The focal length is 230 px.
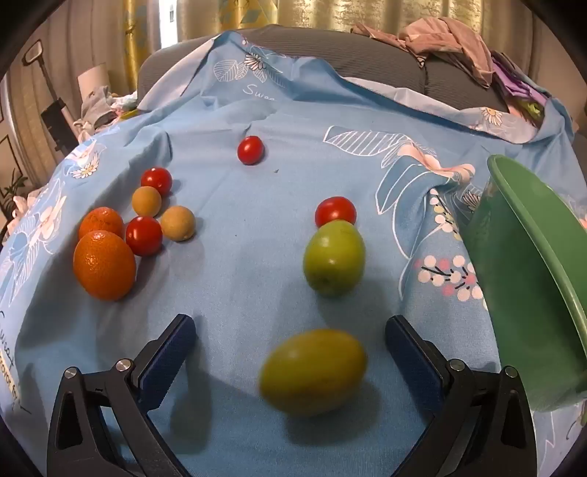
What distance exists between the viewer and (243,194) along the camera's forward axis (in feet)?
0.603

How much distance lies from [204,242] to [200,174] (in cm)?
9.6

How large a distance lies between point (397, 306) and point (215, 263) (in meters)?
0.113

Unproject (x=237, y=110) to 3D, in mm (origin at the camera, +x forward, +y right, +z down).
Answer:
(245, -71, -183)

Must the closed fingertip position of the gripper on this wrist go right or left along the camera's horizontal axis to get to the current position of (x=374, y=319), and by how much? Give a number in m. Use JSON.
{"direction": "right", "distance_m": 0.043}

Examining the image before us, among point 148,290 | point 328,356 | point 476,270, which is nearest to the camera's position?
point 328,356

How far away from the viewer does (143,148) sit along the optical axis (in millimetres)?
191

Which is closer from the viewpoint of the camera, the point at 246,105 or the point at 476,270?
the point at 476,270

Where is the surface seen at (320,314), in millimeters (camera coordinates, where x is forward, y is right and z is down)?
(117, 15, 33)

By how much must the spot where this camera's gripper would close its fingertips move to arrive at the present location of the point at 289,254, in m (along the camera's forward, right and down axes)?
(0.014, -0.003, -0.035)

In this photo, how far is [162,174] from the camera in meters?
0.171

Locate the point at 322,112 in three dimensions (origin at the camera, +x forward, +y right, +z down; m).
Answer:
(0.329, 0.052, -0.236)

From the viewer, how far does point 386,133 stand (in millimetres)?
211

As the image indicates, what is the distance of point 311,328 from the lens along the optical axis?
11.1 centimetres

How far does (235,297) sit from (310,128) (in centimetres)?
18.8

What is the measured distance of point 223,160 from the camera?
218 mm

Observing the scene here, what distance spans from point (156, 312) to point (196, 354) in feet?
0.126

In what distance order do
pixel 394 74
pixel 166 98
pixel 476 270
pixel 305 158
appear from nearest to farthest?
pixel 476 270
pixel 305 158
pixel 394 74
pixel 166 98

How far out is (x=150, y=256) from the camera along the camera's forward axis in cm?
14.0

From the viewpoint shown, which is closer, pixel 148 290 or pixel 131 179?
pixel 148 290

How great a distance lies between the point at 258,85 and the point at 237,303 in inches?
19.17

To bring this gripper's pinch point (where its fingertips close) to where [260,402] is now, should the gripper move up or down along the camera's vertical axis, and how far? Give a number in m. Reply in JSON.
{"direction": "down", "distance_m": 0.032}

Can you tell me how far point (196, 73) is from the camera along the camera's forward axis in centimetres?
37.7

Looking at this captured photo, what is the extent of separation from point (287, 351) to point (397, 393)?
0.195ft

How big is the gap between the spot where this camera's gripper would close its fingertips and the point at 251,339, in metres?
0.032

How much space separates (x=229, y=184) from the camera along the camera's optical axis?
19.4 centimetres

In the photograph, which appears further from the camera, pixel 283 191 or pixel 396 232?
pixel 283 191
